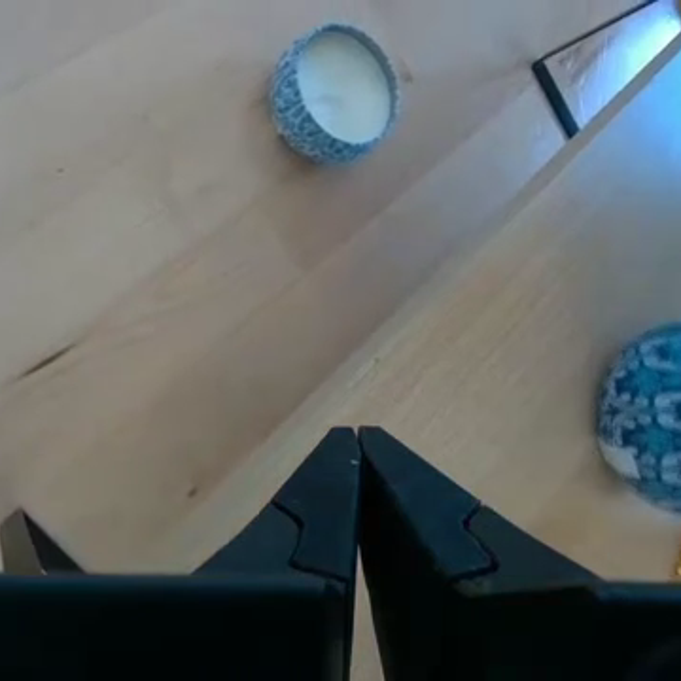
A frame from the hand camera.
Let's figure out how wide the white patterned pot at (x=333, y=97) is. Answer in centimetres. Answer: 6.7 centimetres
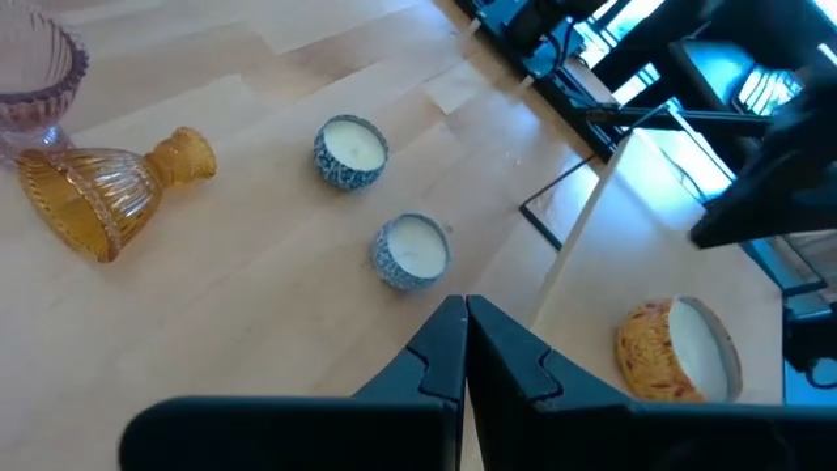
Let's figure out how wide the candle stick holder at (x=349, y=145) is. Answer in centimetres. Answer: 6.1 centimetres
